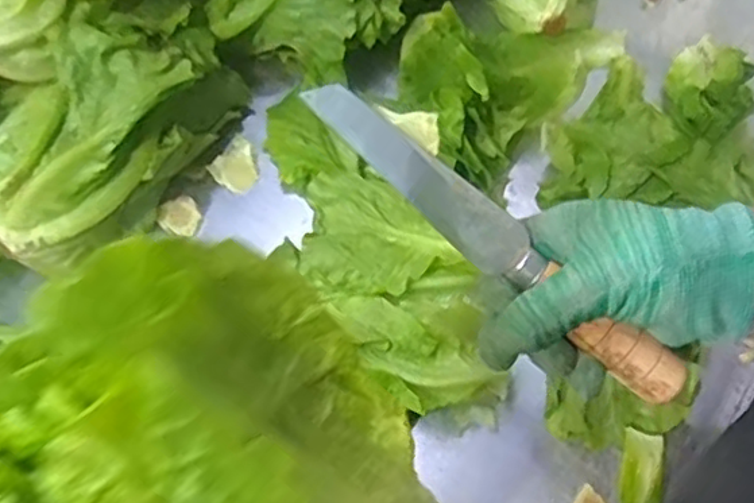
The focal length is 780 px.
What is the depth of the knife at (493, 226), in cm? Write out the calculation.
Opposite edges: (306, 91), (681, 392)
Physical size across the line of sight: about 21.1 cm
Apparent size = sqrt((681 - 306)^2 + (392 - 91)^2) = 481 px
Distance from the camera = focal length * physical size / apparent size = 780 * 21.1 / 481 = 34.2 cm
